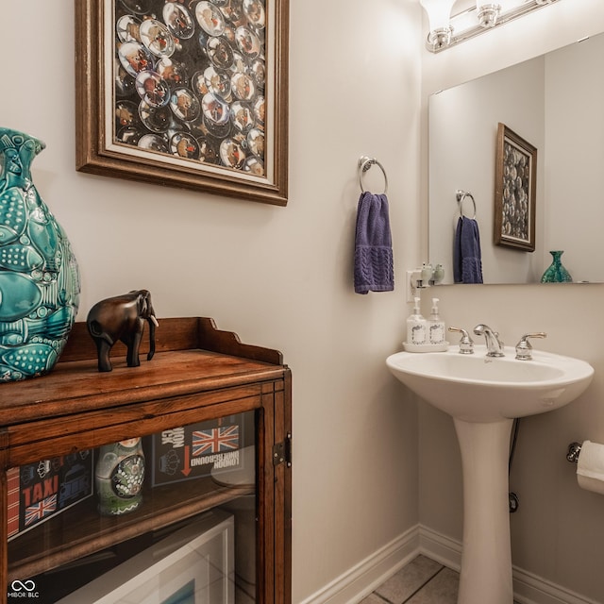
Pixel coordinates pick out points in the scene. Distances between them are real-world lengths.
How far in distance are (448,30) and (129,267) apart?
147 cm

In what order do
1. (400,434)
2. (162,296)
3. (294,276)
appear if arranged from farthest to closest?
(400,434)
(294,276)
(162,296)

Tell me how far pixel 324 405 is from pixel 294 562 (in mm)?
484

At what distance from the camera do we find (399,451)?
1750 millimetres

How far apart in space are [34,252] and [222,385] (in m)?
0.36

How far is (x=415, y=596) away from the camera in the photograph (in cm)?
156

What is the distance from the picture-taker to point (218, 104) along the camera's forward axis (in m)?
1.10

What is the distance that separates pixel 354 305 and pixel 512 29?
1.12m

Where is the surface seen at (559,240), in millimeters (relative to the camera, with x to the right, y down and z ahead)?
(843, -203, 1432)

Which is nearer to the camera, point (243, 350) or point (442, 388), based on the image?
point (243, 350)

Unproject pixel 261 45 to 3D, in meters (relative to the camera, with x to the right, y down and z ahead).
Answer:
(-0.11, -0.70, 1.20)

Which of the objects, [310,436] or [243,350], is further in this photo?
[310,436]

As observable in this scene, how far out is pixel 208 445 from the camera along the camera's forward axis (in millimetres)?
759

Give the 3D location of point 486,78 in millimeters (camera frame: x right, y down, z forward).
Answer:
(674, -815, 1595)

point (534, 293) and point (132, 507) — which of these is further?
point (534, 293)

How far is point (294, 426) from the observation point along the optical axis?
53.6 inches

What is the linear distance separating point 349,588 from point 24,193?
5.15 feet

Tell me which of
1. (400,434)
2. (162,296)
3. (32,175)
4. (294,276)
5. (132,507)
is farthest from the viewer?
(400,434)

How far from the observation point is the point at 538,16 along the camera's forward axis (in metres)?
1.48

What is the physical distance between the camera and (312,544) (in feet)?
4.66

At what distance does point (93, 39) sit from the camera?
2.95ft

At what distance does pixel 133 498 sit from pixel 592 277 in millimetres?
1401

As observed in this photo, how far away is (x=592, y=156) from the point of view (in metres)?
1.36
